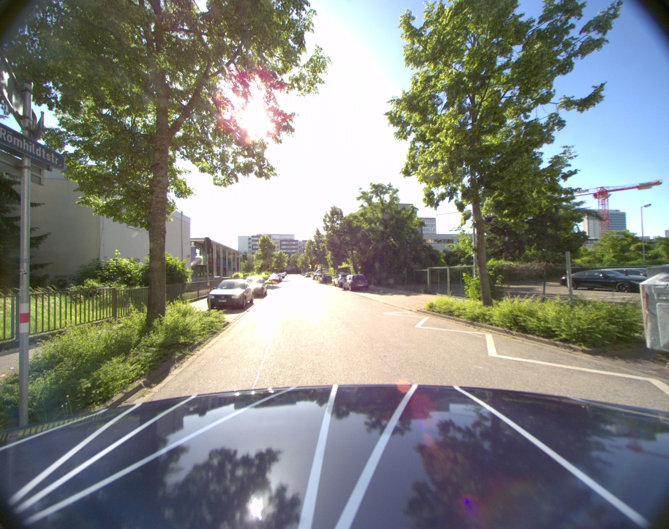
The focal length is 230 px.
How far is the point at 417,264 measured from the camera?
2703cm

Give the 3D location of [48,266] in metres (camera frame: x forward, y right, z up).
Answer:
(11.01, -13.44, 0.04)

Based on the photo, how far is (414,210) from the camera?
2703 cm

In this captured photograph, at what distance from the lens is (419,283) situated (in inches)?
1061

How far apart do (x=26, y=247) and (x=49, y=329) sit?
7817 millimetres

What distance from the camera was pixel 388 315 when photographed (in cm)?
962

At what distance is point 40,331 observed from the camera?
606 centimetres

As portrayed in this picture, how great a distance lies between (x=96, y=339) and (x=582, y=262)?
5096 centimetres

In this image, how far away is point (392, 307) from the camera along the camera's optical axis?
11.8 m

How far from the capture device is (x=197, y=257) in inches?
1377

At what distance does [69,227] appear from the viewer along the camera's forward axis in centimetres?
1353

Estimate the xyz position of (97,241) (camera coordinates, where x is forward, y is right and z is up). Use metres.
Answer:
(13.79, -14.00, 1.49)

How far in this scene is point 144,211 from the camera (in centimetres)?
525

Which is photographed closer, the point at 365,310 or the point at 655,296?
the point at 655,296

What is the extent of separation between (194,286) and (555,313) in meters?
16.9

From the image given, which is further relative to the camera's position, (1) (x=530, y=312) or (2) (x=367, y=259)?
(2) (x=367, y=259)

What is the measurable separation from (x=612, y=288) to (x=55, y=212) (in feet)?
83.1

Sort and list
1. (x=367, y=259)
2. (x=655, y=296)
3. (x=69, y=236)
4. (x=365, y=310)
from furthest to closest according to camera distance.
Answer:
(x=367, y=259)
(x=69, y=236)
(x=365, y=310)
(x=655, y=296)

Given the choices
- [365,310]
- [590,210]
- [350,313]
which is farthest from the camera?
[590,210]

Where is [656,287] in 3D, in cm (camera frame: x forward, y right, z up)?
(349, 477, -30)

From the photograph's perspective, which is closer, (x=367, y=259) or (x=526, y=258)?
(x=367, y=259)

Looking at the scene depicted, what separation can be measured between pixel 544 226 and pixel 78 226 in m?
46.0

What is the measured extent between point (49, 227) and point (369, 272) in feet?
83.4
